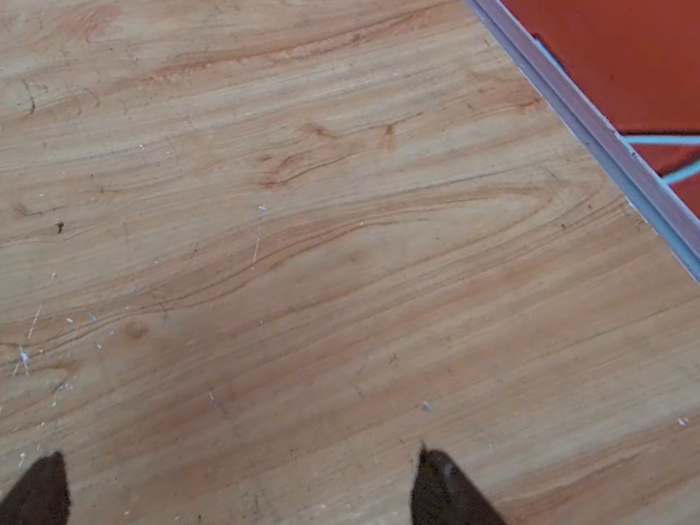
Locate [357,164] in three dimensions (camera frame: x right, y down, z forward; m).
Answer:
(0.002, -0.051, 0.296)

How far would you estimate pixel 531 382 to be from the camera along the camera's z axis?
0.871 feet

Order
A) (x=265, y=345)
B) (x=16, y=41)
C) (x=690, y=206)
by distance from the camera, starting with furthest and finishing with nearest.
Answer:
(x=690, y=206) > (x=16, y=41) > (x=265, y=345)

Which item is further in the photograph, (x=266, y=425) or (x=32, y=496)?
(x=266, y=425)

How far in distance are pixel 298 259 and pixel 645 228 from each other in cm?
18.2

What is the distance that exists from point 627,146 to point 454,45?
141mm

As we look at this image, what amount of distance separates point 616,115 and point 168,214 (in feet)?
1.047

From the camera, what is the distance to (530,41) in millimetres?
433

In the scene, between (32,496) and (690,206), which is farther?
(690,206)

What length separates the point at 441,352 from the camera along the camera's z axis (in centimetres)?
26.1

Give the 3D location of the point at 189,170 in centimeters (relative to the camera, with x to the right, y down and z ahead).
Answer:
(-8.5, -4.5, 27.0)

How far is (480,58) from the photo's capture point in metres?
0.350

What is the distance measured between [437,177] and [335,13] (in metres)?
0.130

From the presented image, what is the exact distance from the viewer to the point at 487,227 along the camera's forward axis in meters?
0.296

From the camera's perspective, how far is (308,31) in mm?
333

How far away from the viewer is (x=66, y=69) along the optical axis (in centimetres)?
28.0

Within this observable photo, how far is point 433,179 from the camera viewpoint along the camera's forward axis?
30.2 cm

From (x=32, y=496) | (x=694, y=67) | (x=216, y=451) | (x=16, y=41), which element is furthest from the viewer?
(x=694, y=67)

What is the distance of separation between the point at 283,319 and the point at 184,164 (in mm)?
93

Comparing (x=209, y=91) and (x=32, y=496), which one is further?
(x=209, y=91)

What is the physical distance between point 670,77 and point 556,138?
0.322ft

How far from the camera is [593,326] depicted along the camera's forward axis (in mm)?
284

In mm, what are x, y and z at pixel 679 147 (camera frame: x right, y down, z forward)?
(201, -73, 384)
